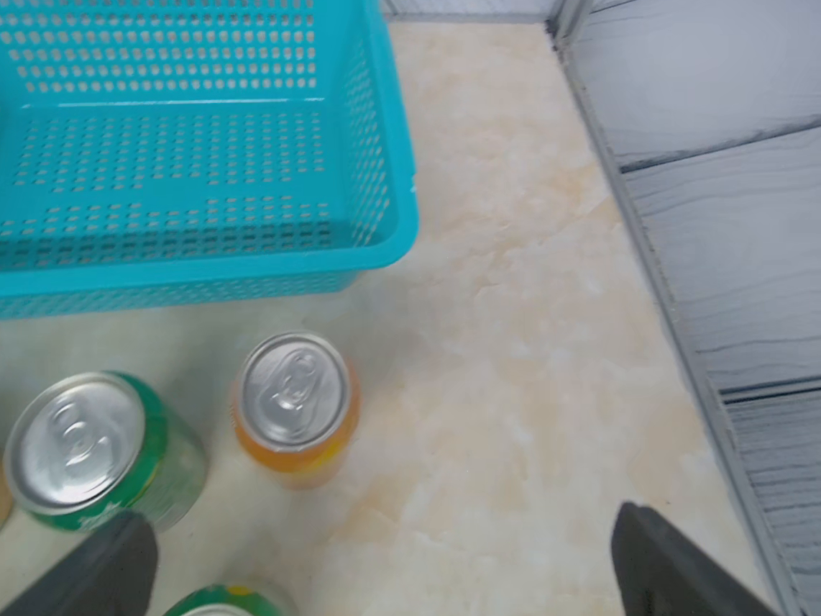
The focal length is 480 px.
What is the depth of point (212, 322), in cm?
35.1
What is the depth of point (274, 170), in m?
0.417
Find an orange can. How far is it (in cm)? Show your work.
Location: (297, 398)
Endpoints: (236, 382), (354, 433)
Size in the image = sqrt((354 - 236)**2 + (433 - 382)**2) = 129 px
Real size ~ 5.9 cm
Depth = focal length * real size / size in the image = 480 * 5.9 / 129 = 22.0 cm
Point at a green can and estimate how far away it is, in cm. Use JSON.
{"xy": [101, 455], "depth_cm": 20.4}
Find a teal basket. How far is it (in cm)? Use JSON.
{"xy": [72, 137], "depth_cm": 41.5}
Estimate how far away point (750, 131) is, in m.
0.386
